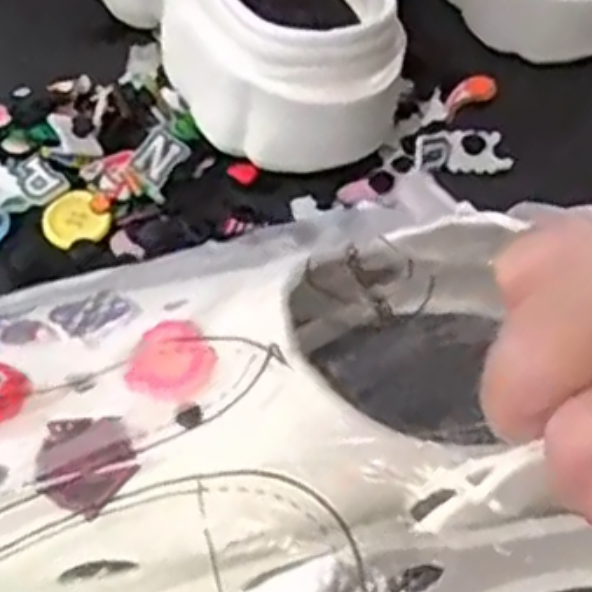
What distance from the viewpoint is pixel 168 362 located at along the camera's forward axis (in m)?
0.28

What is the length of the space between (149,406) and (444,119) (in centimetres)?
29.3

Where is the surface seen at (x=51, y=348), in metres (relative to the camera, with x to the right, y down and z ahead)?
(-0.069, 0.015, 0.296)

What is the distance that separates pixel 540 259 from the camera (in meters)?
0.26

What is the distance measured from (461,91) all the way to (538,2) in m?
0.06

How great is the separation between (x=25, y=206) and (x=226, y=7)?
127mm

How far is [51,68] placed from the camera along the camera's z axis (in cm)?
56.2

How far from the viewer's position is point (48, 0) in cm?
60.7

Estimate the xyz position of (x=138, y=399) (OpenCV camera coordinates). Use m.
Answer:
(-0.042, 0.028, 0.278)

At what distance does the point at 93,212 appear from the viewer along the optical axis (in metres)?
0.46

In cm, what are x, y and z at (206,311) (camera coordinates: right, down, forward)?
(-2.6, 0.4, 30.0)

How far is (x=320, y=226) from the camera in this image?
46.4 cm

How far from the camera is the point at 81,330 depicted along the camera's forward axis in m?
0.30

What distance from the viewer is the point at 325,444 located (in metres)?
0.26

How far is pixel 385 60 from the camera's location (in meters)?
0.45
